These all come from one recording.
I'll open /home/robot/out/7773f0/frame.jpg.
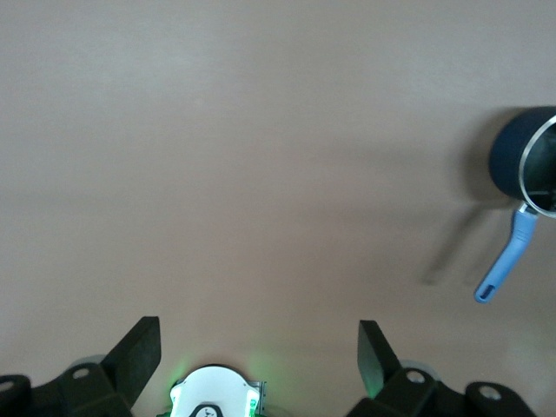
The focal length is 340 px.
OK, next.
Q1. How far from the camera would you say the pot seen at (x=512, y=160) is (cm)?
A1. 51.1cm or so.

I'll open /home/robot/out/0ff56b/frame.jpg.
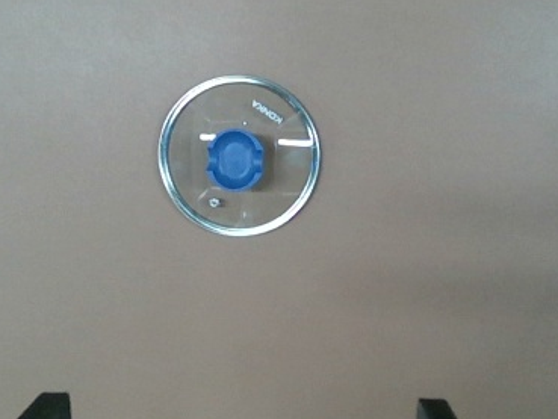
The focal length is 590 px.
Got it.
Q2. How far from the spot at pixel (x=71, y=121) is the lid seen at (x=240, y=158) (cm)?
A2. About 20.0cm.

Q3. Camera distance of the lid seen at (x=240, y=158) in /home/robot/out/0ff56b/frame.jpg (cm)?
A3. Roughly 57.8cm.

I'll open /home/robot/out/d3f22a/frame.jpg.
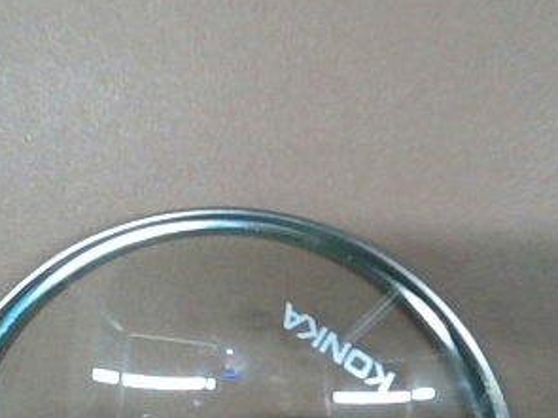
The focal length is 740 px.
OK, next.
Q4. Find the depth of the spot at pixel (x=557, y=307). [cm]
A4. Roughly 21.7cm.

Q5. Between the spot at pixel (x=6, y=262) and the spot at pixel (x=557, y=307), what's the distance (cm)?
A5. I get 16.2cm.

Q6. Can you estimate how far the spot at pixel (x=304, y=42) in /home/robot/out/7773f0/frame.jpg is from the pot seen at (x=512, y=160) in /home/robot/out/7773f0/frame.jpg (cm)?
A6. It's about 36.8cm.

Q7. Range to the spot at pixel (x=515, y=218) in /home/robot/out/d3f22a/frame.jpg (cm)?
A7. 21.6cm.

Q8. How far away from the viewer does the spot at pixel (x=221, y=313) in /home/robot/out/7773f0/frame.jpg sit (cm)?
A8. 66.4cm from the camera.

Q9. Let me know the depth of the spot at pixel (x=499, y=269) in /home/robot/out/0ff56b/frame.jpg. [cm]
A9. It's roughly 64.3cm from the lens.

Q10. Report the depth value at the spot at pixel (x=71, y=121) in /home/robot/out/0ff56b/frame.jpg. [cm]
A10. 63.3cm.

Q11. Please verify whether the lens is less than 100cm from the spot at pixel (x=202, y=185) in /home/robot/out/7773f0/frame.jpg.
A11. Yes

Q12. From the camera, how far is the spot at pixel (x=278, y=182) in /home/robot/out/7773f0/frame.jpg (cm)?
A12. It's 58.5cm away.

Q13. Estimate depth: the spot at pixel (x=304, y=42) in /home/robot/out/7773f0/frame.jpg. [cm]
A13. Estimated at 51.8cm.

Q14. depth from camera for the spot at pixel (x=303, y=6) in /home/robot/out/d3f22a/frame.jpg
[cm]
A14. Its depth is about 21.4cm.

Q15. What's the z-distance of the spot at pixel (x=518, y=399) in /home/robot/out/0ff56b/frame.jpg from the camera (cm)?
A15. Its depth is about 66.6cm.

